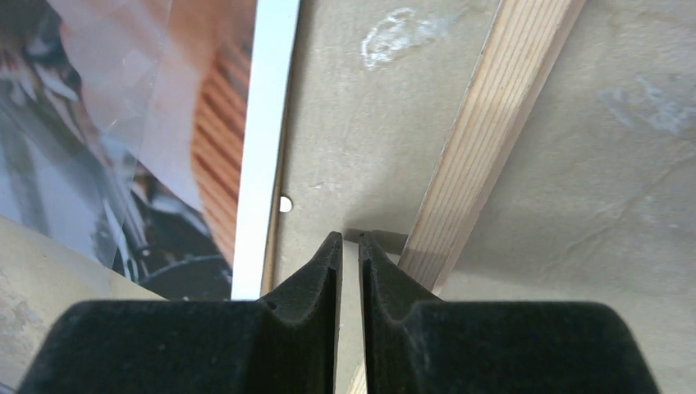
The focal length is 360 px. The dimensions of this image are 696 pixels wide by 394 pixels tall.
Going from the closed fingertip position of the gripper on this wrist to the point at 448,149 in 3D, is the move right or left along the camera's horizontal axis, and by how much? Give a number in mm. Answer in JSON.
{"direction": "right", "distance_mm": 34}

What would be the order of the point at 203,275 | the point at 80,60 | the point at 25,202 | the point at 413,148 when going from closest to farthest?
the point at 413,148 < the point at 80,60 < the point at 203,275 < the point at 25,202

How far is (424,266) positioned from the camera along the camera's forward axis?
0.458 ft

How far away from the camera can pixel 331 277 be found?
0.326 feet

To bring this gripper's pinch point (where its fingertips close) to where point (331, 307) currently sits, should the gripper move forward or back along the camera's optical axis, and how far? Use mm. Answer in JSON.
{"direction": "back", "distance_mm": 50}

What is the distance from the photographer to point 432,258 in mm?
138

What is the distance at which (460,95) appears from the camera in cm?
11.5

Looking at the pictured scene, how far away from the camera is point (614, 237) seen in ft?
0.389

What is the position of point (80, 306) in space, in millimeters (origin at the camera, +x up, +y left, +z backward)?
(-10, 27, -34)

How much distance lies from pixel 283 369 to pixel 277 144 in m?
0.105

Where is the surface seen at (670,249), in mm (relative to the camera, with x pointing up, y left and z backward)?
(-15, -103, -115)

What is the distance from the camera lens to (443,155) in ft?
0.405

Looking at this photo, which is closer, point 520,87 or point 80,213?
point 520,87

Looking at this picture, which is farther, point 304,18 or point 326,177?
point 326,177

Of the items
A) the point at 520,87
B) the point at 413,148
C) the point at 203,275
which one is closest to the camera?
the point at 520,87

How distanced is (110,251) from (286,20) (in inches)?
7.04

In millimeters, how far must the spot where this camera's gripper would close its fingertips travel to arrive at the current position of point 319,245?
17

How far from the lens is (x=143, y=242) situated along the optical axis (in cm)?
19.8

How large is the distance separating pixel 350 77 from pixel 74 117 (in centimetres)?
14.6

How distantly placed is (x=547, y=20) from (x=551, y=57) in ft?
0.034

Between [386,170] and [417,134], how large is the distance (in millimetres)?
18

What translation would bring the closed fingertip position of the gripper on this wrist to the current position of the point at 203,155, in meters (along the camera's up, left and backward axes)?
(0.036, 0.065, -0.007)

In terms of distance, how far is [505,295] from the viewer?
0.141 m

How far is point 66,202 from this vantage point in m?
0.207

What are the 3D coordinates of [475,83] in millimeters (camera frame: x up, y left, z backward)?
(37, -38, -111)

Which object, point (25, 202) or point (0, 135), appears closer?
point (0, 135)

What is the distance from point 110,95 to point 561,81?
0.598ft
